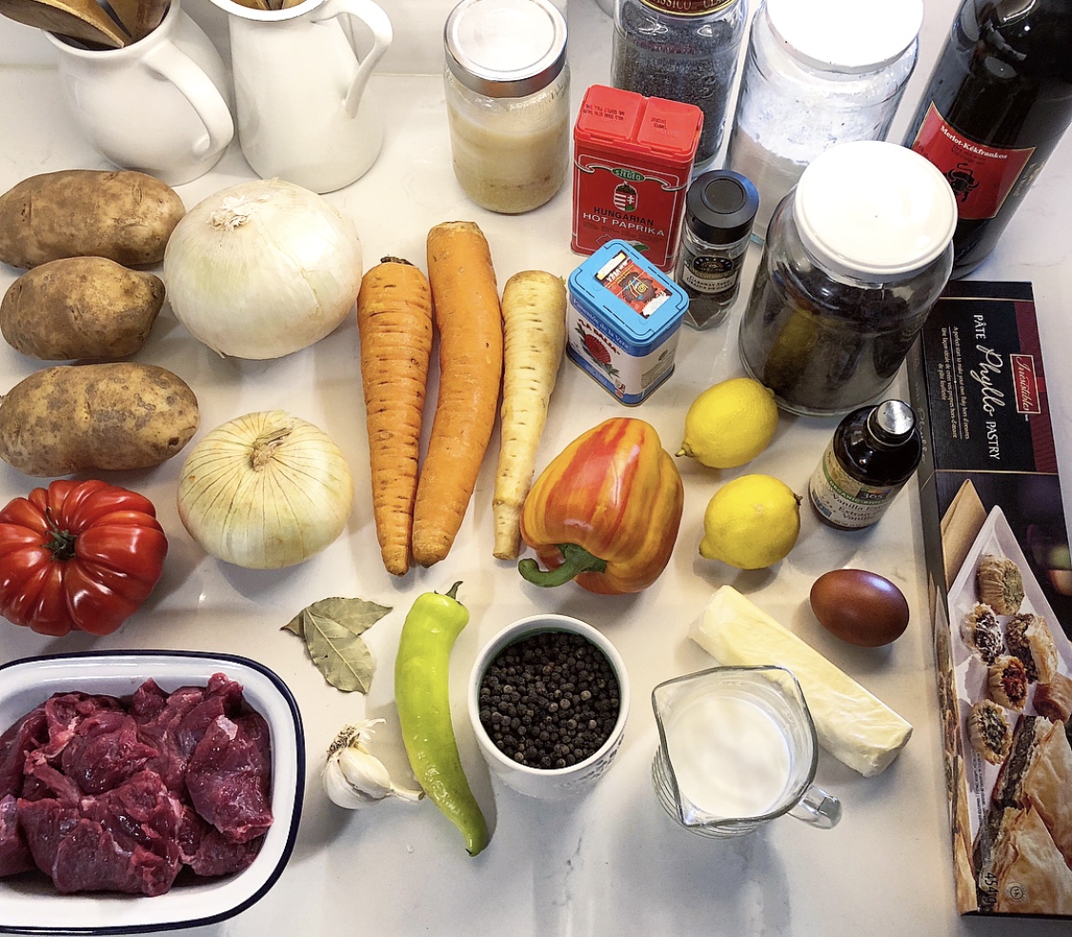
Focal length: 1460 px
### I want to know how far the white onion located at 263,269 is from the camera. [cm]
The depth of the white onion located at 263,269 is 83.7 centimeters.

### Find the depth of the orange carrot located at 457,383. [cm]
The orange carrot located at 457,383 lies at roughly 87.8 centimeters from the camera.

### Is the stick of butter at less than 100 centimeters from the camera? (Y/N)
Y

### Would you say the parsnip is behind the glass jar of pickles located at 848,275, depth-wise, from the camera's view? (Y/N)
Y

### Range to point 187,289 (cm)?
Point 187,289 sits 84.6 centimeters from the camera.

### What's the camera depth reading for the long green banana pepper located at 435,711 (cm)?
The long green banana pepper located at 435,711 appears at a camera distance of 78.9 centimeters.

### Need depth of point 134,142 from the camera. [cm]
Looking through the camera, point 134,142 is about 91.7 centimeters away.

